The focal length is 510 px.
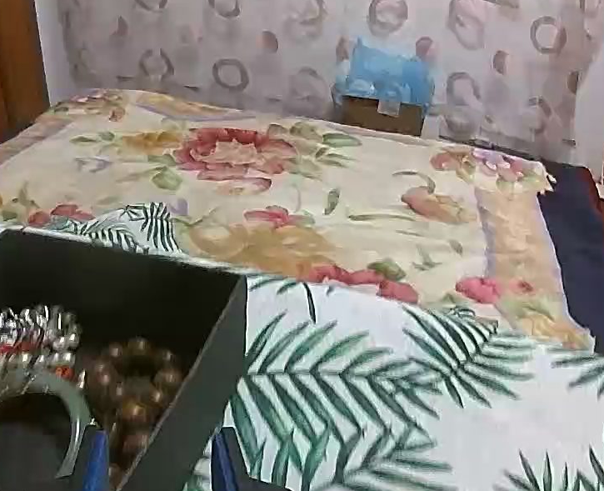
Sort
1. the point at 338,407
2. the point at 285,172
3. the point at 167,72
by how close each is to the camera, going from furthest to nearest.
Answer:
the point at 167,72
the point at 285,172
the point at 338,407

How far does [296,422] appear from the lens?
0.213 meters

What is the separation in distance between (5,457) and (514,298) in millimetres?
781

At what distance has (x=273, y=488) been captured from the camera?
95mm

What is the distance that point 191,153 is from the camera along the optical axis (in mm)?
1150

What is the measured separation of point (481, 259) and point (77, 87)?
2.012m

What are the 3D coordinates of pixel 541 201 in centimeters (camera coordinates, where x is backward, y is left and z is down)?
(-111.9, -57.1, -11.7)

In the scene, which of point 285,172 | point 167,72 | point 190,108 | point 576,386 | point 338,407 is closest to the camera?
point 338,407

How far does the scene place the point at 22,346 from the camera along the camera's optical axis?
198 millimetres

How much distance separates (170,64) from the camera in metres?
2.069

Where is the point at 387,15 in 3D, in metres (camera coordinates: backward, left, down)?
(-1.848, -0.377, -0.885)

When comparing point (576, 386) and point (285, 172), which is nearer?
point (576, 386)

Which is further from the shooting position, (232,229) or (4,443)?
(232,229)

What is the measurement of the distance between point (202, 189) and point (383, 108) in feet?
3.360

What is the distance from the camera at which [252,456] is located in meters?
0.195

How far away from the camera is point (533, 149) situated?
1.925m

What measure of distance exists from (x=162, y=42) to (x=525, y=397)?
6.966 ft

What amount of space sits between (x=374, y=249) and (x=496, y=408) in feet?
2.087

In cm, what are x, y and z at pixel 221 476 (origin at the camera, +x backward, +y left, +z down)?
(-10.0, 1.5, 4.8)

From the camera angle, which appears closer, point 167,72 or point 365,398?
point 365,398

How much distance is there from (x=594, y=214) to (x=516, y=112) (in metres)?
0.930

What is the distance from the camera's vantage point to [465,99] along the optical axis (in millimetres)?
1918

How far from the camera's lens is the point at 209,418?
0.619 ft
